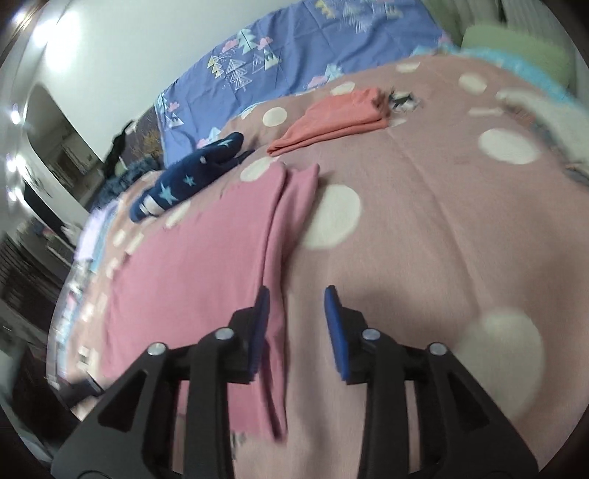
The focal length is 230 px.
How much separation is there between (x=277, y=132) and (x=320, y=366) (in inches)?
21.00

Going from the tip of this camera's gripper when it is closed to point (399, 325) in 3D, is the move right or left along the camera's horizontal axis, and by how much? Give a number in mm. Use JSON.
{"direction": "right", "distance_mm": 61}

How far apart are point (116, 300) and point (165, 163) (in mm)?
902

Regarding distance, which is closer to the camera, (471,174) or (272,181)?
(471,174)

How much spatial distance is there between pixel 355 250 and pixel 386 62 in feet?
2.851

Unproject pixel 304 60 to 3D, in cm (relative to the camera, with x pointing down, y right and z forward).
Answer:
(-71.7, 3.9, 73.9)

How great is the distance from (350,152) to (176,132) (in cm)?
109.4

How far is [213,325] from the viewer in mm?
188

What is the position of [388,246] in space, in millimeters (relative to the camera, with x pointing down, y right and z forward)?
(9, 66, 150)

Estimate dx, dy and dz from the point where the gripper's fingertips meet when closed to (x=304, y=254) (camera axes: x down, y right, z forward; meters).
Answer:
(-0.020, 0.006, 0.055)

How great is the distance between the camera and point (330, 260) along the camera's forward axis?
0.170 metres

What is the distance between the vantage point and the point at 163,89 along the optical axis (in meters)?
0.974

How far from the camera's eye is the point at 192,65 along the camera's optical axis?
88.5 centimetres

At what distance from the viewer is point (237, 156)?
0.540 m

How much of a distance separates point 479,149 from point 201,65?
47.46 inches

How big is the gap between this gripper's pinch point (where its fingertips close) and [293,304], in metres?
0.036

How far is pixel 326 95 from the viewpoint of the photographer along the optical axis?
50.2 cm

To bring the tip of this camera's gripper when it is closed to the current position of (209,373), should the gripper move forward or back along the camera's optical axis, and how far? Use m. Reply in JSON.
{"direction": "back", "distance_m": 0.071}

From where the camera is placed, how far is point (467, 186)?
0.136 meters

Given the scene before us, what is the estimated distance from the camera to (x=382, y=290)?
13.4 centimetres

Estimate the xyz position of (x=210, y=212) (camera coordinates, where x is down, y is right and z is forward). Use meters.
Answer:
(-0.032, -0.126, 0.322)

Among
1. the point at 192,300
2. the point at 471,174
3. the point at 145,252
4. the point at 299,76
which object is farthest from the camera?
the point at 299,76

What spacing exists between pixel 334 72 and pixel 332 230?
2.762ft

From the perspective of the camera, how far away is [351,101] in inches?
16.65

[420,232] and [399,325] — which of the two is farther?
[420,232]

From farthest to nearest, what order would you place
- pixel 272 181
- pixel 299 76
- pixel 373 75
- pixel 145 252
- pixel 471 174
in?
pixel 299 76, pixel 373 75, pixel 145 252, pixel 272 181, pixel 471 174

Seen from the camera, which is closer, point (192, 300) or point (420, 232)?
point (420, 232)
